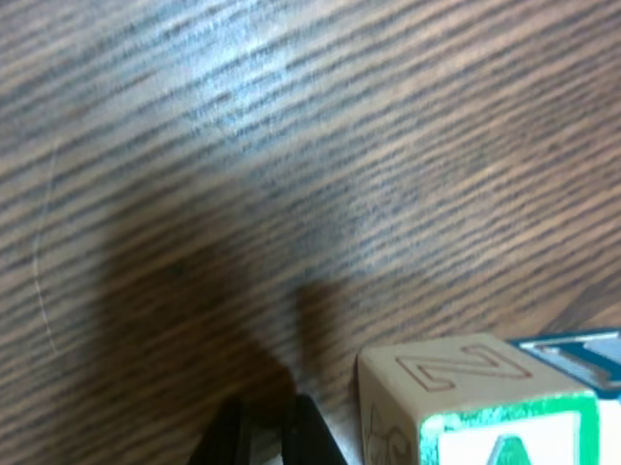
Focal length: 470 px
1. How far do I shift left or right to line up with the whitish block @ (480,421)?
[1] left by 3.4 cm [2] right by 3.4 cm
[2] right by 3.4 cm
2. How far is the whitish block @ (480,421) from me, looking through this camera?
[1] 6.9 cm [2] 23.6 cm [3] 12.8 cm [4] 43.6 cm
[1] 6.9 cm
